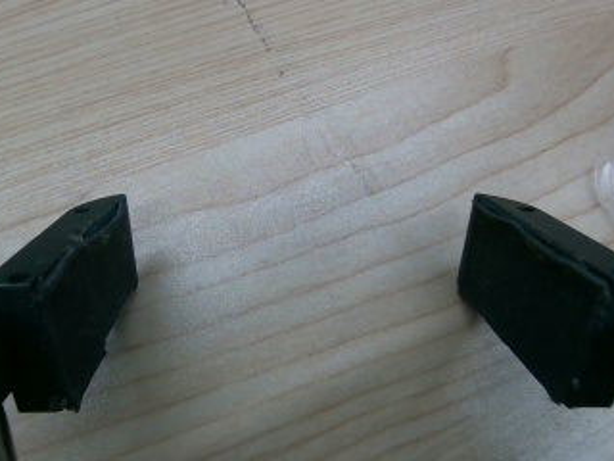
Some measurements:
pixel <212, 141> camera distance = 11.6 cm
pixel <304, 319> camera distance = 9.8 cm
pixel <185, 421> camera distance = 8.7 cm
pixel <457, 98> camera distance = 13.0 cm
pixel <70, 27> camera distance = 13.0 cm
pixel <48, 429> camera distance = 8.3 cm
